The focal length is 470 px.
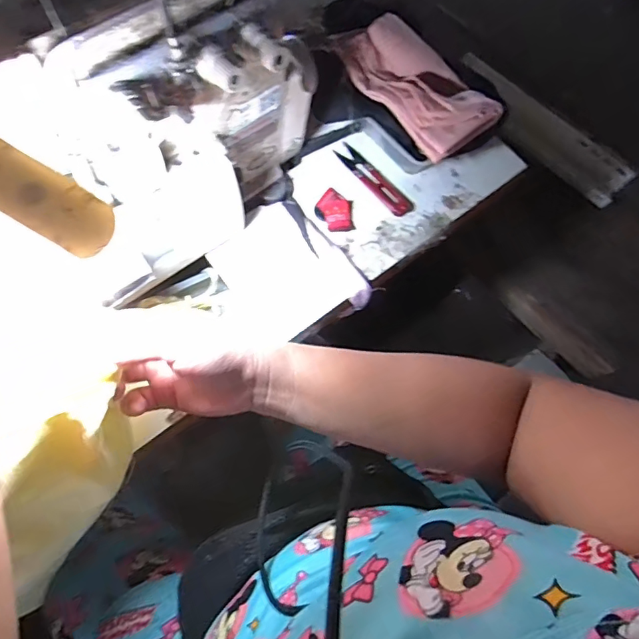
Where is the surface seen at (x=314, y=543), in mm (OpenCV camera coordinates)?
(-5, 172, 373)

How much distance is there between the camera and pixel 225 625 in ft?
1.179

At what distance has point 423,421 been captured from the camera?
33.5cm

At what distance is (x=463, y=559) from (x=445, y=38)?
3.097ft

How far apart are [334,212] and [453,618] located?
0.359 m

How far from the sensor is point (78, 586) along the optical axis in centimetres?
47.3

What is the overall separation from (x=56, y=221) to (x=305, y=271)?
27.5cm

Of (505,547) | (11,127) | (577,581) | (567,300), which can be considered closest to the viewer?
(577,581)

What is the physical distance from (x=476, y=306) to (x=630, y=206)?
1.306ft

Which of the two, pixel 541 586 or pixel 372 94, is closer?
pixel 541 586

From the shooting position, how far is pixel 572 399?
0.306 meters

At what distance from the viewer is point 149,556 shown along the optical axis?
50.1 centimetres

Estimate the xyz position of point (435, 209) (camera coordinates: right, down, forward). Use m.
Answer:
(0.120, -0.116, 0.499)

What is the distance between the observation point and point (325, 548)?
1.191 feet

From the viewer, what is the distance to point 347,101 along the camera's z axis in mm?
485

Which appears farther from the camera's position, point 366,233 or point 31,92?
point 366,233

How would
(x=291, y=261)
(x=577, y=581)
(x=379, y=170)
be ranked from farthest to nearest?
(x=379, y=170)
(x=291, y=261)
(x=577, y=581)

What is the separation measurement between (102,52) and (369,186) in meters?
0.297

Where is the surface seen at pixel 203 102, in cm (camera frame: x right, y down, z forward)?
(-8.3, -15.5, 32.4)

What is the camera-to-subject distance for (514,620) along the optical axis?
0.202 metres

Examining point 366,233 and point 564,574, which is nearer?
point 564,574

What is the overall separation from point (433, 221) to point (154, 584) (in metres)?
0.467

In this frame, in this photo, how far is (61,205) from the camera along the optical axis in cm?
20.7
